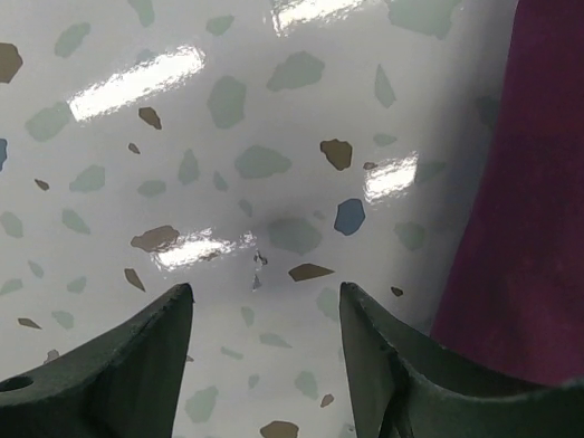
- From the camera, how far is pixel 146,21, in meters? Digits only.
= 0.152
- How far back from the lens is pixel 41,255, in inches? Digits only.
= 7.3
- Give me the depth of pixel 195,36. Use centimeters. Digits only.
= 15.3
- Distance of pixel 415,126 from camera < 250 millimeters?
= Yes.
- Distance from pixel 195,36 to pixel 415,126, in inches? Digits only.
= 3.4
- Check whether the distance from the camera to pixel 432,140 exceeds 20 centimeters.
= No.
